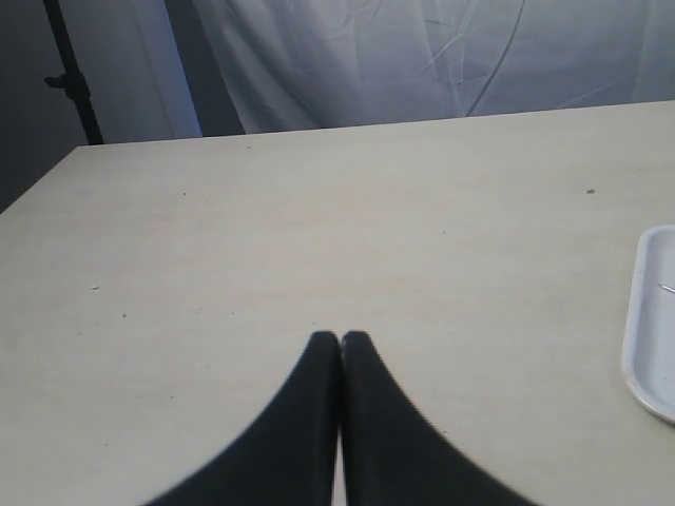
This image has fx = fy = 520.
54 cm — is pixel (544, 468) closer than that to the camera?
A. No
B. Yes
B.
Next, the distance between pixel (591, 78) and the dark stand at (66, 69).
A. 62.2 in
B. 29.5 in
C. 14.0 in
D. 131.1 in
B.
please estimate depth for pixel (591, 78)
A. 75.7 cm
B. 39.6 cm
A.
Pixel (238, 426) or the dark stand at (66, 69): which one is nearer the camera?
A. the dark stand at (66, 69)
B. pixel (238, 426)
B.
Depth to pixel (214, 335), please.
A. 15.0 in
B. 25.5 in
A.
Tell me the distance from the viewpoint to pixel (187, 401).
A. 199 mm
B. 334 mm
B.
